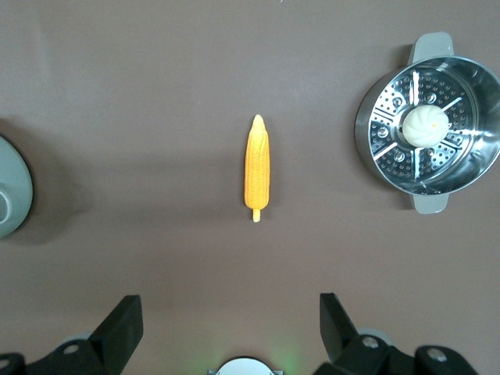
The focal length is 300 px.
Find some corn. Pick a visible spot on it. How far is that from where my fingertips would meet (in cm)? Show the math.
Where the fingertips would meet: at (232, 298), depth ≈ 16.4 cm
Corn: at (257, 171), depth ≈ 56.7 cm
Forward = object depth − fingertip depth = 56.7 − 16.4 = 40.3 cm
Right of the fingertips ≈ 2.1 cm
Down from the fingertips ≈ -9.2 cm
Straight-line distance = √(forward² + right² + down²) = √(40.3² + 2.1² + (-9.2)²) = 41.4 cm
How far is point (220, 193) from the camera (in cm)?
62.2
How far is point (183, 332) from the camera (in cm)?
70.5
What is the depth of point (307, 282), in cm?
66.4
